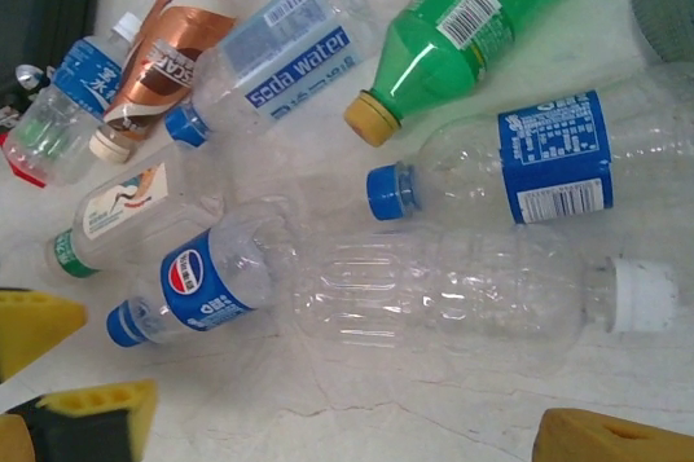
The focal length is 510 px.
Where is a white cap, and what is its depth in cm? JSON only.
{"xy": [646, 284], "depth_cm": 23.1}
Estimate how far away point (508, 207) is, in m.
0.237
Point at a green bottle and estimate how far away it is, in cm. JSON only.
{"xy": [465, 18], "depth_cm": 26.3}
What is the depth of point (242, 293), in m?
0.282
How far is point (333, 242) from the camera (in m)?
0.299
